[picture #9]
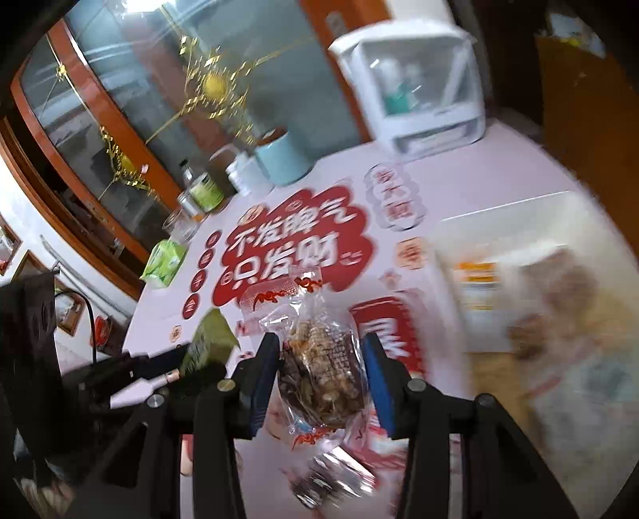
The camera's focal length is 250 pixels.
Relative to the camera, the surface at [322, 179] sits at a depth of 54 centimeters.
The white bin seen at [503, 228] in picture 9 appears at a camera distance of 23 centimeters.
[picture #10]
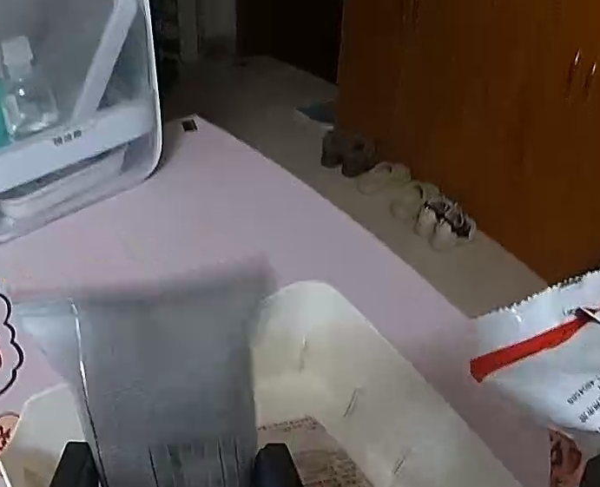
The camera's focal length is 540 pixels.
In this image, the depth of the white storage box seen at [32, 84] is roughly 46 centimeters.
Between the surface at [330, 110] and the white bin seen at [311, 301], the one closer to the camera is the white bin seen at [311, 301].
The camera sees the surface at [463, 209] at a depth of 198 centimeters.
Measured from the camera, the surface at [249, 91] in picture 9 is 49 centimeters away.
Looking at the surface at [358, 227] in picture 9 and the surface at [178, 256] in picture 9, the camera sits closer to the surface at [358, 227] in picture 9.
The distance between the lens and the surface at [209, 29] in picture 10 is 311 centimeters.
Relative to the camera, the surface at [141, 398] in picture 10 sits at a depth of 11 centimeters.
